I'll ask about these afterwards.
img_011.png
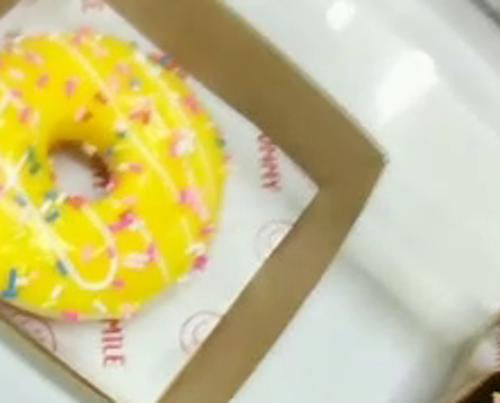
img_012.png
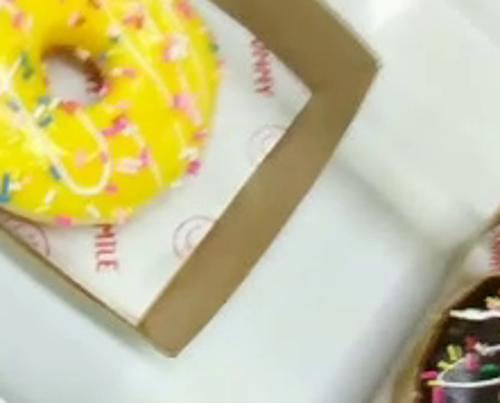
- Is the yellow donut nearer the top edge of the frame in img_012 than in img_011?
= yes
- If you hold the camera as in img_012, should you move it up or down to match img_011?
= up
